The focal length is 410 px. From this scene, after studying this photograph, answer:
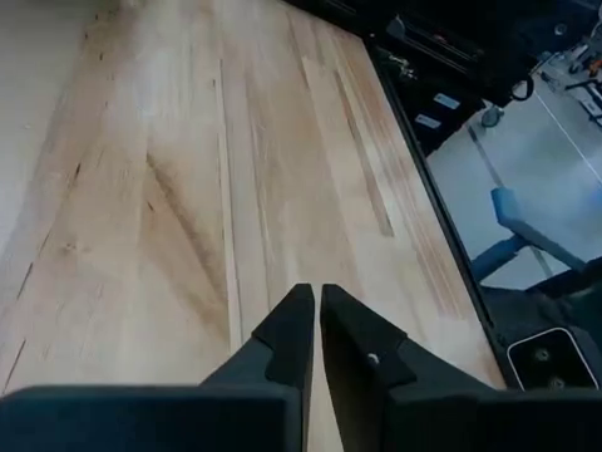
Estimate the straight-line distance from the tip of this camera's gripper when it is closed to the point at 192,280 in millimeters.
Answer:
111

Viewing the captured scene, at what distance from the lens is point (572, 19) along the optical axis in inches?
21.19

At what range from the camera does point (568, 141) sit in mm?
3468

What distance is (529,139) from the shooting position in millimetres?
3036

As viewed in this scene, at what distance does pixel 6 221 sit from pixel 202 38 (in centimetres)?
22.5

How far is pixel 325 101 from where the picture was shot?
37.5cm

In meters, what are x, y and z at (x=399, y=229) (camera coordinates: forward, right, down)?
(0.321, 0.076, 0.003)

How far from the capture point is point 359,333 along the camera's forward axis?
0.250ft

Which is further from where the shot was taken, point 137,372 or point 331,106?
point 331,106

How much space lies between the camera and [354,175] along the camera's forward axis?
1.088ft

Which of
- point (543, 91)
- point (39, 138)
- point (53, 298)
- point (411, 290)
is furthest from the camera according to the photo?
point (543, 91)

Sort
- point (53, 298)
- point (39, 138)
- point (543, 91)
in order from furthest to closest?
point (543, 91)
point (39, 138)
point (53, 298)

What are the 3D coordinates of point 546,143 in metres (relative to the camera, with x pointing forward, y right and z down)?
(3.157, 1.851, -0.621)

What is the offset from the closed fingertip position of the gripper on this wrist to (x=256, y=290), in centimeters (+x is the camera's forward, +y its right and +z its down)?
(11.1, -2.9, 1.5)

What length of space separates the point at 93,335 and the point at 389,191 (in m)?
0.25

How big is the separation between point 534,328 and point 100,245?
0.27m

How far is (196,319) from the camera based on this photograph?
193mm

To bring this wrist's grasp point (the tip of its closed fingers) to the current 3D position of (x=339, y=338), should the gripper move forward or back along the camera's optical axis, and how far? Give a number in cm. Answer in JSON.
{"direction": "back", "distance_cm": 2.7}

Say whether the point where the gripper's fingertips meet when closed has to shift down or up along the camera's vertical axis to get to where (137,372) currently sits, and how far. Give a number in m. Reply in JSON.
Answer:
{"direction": "down", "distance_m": 0.042}

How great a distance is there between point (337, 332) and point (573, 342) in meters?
0.23

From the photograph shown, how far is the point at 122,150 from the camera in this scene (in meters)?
0.23

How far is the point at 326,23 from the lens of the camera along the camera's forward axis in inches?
19.03

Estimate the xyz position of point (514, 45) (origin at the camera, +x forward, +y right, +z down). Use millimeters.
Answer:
(578, 296, -250)

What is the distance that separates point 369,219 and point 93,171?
191 millimetres

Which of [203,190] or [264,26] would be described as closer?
[203,190]

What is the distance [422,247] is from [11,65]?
297mm

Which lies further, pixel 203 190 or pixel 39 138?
pixel 203 190
